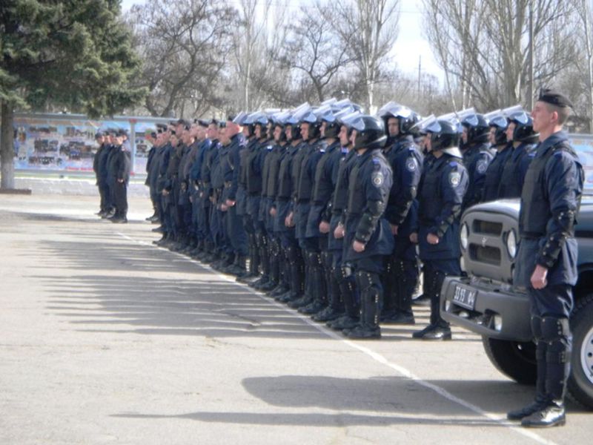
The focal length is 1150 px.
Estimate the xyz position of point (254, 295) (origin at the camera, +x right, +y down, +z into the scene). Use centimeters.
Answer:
(-53, 93, 1459)

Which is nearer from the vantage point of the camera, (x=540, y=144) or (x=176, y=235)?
(x=540, y=144)

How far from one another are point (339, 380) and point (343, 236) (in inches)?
109

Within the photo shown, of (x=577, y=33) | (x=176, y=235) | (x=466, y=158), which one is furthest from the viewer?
(x=577, y=33)

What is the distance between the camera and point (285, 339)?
11031 millimetres

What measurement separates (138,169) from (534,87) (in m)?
13.1

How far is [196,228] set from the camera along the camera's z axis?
2023 cm

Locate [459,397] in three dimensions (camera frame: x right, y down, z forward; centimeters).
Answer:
(121, 130, 853)

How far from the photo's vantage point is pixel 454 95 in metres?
47.2

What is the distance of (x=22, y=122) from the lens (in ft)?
119

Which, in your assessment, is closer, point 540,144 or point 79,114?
point 540,144

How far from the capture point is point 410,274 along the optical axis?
12234mm

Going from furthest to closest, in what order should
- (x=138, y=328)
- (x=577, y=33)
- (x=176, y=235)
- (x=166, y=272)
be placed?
(x=577, y=33), (x=176, y=235), (x=166, y=272), (x=138, y=328)

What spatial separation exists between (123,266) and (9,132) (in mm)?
19660

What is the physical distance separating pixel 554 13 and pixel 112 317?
25.1 m

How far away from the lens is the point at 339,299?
1219 centimetres

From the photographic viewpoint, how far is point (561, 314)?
7348mm

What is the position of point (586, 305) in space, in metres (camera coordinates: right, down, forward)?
(1.99, 0.57, 7.87)

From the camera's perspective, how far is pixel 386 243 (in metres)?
11.0

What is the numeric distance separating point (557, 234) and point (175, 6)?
50.7 m

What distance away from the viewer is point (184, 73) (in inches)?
2224

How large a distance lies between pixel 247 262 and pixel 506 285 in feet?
36.5

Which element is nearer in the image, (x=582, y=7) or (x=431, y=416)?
(x=431, y=416)
